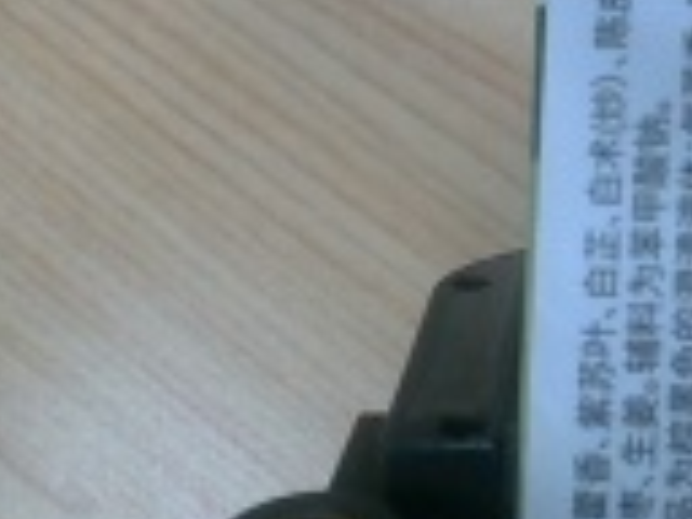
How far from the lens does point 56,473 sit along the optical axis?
167 mm

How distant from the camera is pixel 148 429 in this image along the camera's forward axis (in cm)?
16.5

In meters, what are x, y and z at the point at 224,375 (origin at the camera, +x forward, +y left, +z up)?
(0.163, 0.015, -0.016)

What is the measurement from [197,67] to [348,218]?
2.9cm

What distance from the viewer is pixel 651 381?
69 millimetres

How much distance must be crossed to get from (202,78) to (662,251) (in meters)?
0.105

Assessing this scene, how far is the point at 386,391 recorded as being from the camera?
0.520ft

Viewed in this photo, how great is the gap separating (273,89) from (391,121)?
0.054ft

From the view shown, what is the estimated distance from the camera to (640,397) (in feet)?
0.228

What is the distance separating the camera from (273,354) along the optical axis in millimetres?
162

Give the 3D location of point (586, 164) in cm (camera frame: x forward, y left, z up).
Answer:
(7.1, -1.5, 0.6)

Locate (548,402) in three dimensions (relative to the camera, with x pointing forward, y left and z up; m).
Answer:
(0.071, -0.012, -0.009)

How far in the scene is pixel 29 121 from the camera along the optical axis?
0.555ft

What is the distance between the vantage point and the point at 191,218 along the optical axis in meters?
0.165

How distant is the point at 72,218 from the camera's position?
168mm

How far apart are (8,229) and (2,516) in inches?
1.51
